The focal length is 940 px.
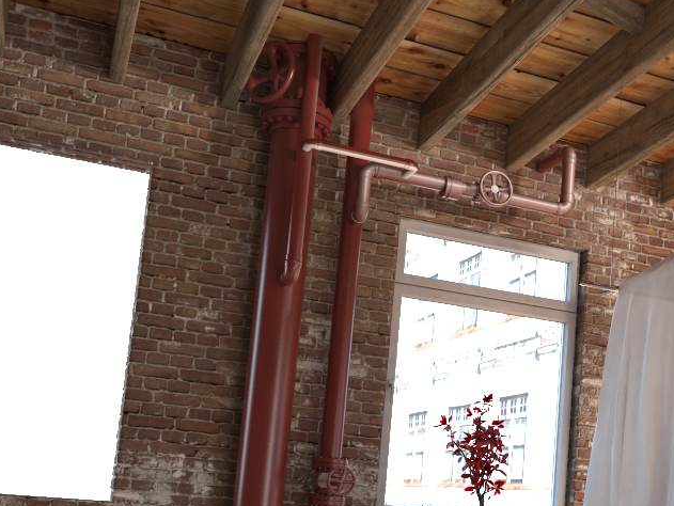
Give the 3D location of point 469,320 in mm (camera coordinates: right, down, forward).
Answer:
(808, 410, 5741)

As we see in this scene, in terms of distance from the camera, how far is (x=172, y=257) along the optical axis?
17.1 feet

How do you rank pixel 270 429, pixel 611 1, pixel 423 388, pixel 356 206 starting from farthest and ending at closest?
1. pixel 423 388
2. pixel 356 206
3. pixel 270 429
4. pixel 611 1

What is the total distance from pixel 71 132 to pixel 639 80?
3072 mm

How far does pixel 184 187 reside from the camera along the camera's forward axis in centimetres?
532

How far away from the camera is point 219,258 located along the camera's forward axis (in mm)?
5286

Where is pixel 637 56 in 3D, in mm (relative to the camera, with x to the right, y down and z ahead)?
(1459, -962, 4635)

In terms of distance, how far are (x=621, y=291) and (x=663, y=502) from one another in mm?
1052

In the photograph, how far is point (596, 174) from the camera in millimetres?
5969

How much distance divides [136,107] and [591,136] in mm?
2747

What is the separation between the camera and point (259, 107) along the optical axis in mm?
5554

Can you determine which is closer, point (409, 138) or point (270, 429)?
point (270, 429)

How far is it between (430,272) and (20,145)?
2347 millimetres

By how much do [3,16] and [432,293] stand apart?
265cm

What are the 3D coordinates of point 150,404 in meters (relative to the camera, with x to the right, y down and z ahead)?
(-0.97, 0.79, 5.01)

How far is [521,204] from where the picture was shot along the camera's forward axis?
5472 millimetres

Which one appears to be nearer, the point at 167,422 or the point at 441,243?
the point at 167,422

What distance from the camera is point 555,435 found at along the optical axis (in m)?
5.74

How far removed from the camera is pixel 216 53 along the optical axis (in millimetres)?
5545

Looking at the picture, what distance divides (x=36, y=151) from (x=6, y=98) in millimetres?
313

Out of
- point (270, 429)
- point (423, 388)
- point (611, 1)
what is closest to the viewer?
point (611, 1)

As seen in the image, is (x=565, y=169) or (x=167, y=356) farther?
(x=565, y=169)

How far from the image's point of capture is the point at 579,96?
16.9ft
